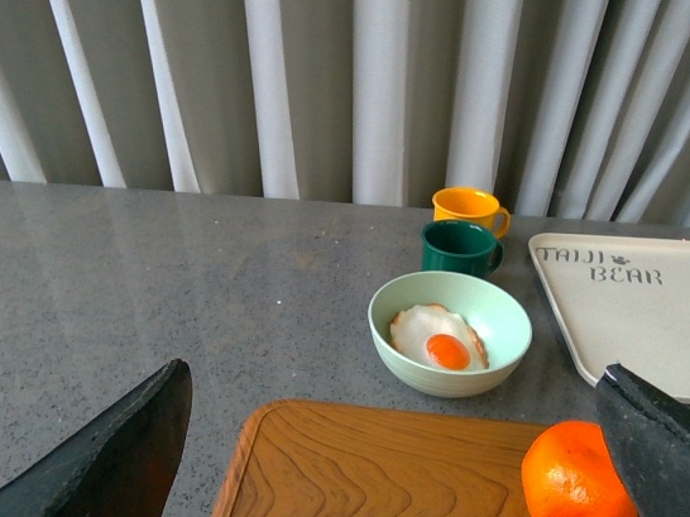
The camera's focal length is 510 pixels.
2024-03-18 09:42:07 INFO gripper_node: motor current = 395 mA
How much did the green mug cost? I can't tell the price of the green mug from a photo.
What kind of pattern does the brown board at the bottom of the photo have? It has a wood-grain pattern of curved, darker lines.
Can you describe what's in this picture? A grey speckled table in front of pale curtains holds a yellow mug, a green mug, a pale green bowl with a fried egg in it, a cream tray with lettering, a brown board and an orange fruit, with dark gripper fingers at the edges.
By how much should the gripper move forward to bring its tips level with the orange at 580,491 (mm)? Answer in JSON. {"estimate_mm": 93}
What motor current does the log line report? The log line reports a motor current of 395 mA.
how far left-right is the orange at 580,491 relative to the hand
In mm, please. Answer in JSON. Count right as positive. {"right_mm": 116}
